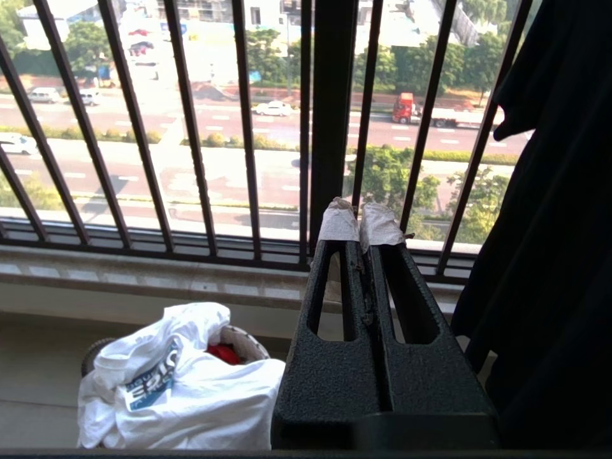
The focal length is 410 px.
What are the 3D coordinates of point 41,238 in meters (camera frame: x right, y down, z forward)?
(-0.796, 0.026, 1.272)

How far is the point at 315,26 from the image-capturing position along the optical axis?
2.521 feet

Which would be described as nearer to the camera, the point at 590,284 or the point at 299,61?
the point at 590,284

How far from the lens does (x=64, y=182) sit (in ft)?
3.794

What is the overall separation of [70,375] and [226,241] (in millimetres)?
651

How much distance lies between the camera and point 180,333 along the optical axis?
96.4 centimetres

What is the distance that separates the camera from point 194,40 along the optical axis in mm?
833

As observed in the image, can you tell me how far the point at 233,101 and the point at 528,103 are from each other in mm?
631

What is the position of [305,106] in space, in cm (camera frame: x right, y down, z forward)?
(0.1, -27.1, 90.6)

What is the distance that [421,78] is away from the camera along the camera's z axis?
82.2 centimetres

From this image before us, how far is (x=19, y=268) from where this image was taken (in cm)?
126.4

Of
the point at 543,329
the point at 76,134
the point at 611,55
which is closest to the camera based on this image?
the point at 611,55

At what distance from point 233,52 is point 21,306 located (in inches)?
46.07

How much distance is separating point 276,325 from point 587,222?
1.016 m

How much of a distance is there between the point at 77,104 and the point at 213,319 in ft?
1.921

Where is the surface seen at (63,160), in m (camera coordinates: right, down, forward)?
(-0.636, -0.182, 1.105)

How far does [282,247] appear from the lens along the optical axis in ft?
4.049

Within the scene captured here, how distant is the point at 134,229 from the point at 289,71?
2.326 feet

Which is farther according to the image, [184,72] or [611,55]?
[184,72]

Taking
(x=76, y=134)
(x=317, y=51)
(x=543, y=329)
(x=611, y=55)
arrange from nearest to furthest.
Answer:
(x=611, y=55) → (x=543, y=329) → (x=317, y=51) → (x=76, y=134)

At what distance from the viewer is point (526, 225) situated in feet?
1.614

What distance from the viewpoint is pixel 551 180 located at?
43.5cm

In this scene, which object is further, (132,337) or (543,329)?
(132,337)
